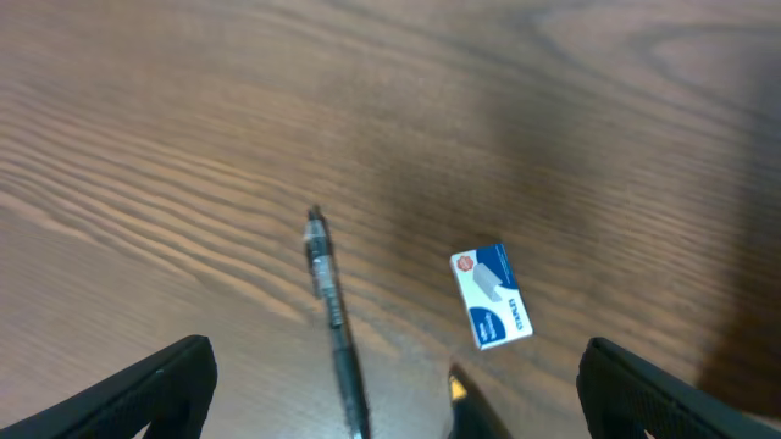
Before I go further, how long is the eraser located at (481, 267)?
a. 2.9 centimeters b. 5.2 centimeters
b

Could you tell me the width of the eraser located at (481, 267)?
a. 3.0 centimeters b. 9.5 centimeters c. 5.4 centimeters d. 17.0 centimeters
a

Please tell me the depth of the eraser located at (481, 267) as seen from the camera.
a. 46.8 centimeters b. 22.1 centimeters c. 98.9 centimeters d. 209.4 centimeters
b

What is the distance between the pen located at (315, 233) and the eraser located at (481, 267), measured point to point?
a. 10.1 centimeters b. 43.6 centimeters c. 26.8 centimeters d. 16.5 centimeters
a

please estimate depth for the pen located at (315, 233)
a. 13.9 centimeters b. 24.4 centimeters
b

